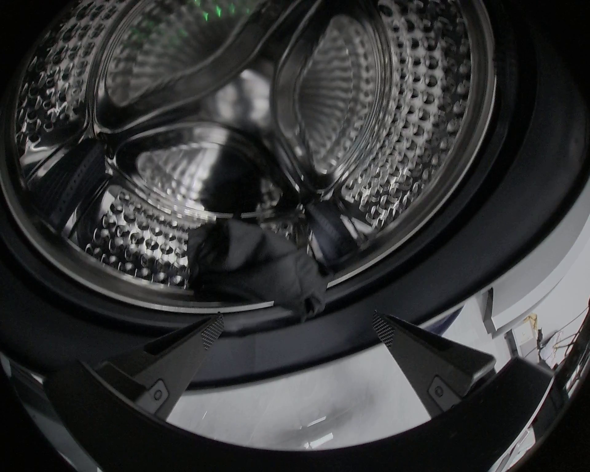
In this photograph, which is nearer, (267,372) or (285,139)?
(267,372)

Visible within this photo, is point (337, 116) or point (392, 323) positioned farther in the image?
point (337, 116)

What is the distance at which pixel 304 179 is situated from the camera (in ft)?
1.041

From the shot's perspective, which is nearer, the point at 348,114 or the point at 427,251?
the point at 427,251

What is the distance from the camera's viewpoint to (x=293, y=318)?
0.518ft

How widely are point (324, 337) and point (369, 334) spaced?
4.4 cm

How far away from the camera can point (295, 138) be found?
23.6 centimetres

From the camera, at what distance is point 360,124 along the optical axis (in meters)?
0.255

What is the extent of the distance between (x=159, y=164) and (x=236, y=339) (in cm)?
28.4

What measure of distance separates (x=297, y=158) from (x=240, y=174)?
10.5 centimetres

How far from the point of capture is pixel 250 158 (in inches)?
9.67

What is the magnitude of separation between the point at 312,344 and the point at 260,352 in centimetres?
5.2

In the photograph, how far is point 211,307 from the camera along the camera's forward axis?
0.142 m

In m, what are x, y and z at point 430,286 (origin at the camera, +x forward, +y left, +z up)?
(0.106, -0.115, -0.043)

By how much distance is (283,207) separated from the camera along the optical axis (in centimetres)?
35.7

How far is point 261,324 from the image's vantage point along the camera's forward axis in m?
0.151

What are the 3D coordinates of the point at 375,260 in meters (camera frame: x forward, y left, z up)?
(0.156, -0.084, -0.027)

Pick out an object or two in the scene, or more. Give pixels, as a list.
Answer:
- perforated steel drum (399, 93)
- black crumpled garment (257, 264)
